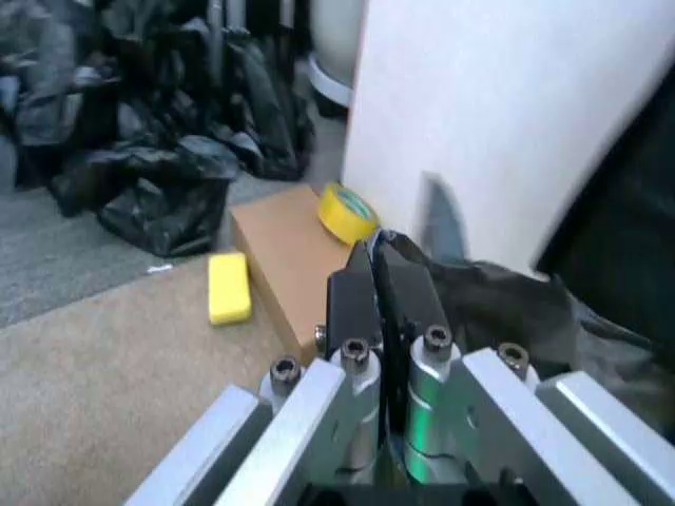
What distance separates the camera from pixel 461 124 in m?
0.516

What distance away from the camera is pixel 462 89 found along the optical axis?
0.503 metres

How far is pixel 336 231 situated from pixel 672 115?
457 millimetres

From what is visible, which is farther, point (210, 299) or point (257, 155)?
point (257, 155)

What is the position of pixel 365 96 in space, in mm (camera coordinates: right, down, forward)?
(63, -235, 677)

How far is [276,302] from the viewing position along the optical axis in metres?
0.546

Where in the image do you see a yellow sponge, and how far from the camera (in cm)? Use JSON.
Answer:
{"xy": [230, 288], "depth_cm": 56.4}

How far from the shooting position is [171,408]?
457 mm

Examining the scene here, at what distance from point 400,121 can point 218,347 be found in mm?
422

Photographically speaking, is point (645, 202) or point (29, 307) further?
point (29, 307)

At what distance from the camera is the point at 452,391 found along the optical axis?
0.268 feet

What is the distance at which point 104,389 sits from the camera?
0.457 m

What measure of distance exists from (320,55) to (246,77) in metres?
0.309

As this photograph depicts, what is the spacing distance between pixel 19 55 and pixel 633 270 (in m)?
0.882

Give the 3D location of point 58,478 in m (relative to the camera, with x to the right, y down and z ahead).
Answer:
(-0.314, 0.192, 0.384)

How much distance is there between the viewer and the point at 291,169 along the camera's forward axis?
85.2 centimetres

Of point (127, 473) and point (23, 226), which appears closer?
point (127, 473)

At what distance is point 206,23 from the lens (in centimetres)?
85.2
